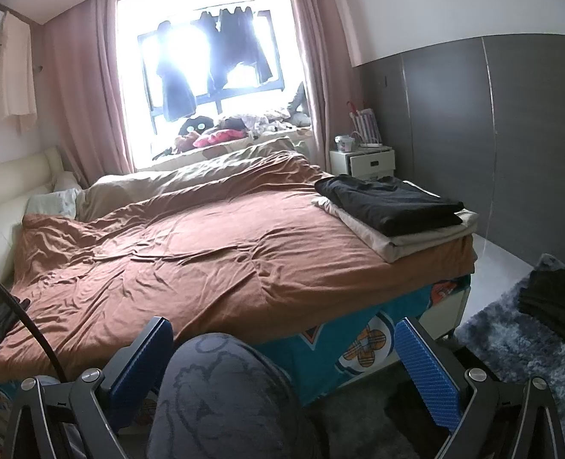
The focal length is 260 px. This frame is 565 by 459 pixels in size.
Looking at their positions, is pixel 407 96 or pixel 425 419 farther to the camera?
pixel 407 96

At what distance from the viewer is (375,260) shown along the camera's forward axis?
0.507 metres

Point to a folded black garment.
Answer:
(390, 207)

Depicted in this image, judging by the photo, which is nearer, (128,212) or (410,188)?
(410,188)

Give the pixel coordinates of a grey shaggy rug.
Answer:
(536, 365)

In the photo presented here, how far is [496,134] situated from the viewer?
1.031m

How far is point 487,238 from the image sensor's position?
1.271 m

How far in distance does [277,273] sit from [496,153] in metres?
1.395

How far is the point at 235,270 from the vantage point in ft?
1.769

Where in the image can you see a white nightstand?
[362, 162]

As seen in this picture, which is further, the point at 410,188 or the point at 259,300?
the point at 410,188

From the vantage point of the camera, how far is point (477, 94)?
41.05 inches

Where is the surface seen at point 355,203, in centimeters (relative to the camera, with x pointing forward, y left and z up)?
(58.9, -16.3, 6.0)

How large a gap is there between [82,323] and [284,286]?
0.421m

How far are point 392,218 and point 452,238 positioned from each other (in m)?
0.173

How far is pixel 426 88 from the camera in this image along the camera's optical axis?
135.5 centimetres

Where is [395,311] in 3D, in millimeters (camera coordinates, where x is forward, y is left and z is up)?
(522, -243, -175)

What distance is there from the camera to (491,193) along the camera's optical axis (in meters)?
1.180

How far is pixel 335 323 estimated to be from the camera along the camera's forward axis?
48.4 centimetres

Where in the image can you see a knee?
(223,404)

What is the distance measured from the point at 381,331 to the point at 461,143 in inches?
53.13
